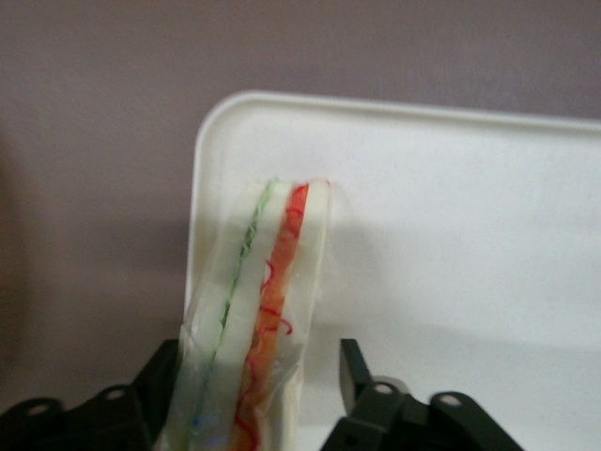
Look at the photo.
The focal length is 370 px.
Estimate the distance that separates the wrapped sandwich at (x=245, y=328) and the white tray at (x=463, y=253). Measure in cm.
12.1 cm
